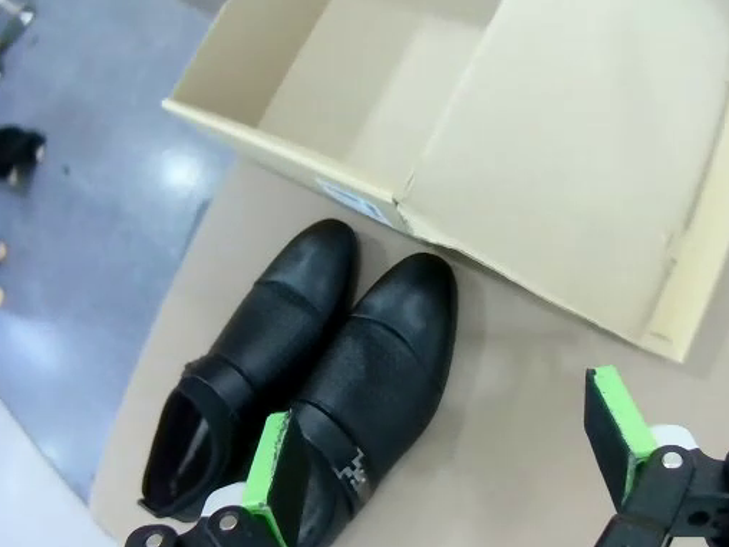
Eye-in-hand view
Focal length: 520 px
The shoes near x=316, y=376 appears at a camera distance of 36.2 centimeters.
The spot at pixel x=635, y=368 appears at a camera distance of 35.1 centimeters.
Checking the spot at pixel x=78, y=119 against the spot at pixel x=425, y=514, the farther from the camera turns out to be the spot at pixel x=78, y=119.
